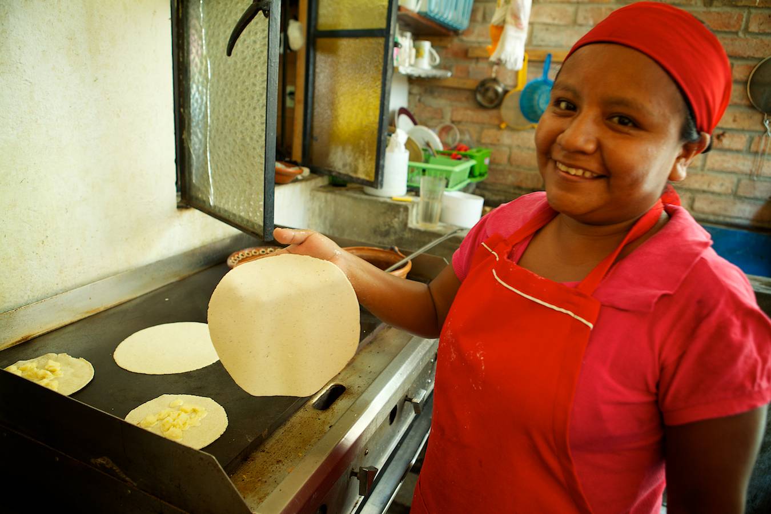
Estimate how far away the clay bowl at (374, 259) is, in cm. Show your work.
Endpoints: (343, 248), (406, 278)
True size ≈ 25.9 cm
Size in pixels = √((406 - 343)² + (278 - 248)²) = 70 px
Focal length ≈ 490 px
Depth = focal length × true size / size in pixels = 490 × 25.9 / 70 = 181.3 cm
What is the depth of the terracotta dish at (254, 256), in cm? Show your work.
Endpoints: (226, 265), (282, 247)
True size ≈ 21.7 cm
Size in pixels = √((282 - 226)² + (265 - 247)²) = 59 px
Depth = focal length × true size / size in pixels = 490 × 21.7 / 59 = 180.2 cm
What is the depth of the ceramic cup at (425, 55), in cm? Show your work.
Endpoints: (426, 40), (426, 69)
True size ≈ 19.5 cm
Size in pixels = 69 - 40 = 29 px
Depth = focal length × true size / size in pixels = 490 × 19.5 / 29 = 329.5 cm
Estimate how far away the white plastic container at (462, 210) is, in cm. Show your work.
Endpoints: (441, 210), (482, 210)
True size ≈ 22.4 cm
Size in pixels = 482 - 441 = 41 px
Depth = focal length × true size / size in pixels = 490 × 22.4 / 41 = 267.7 cm
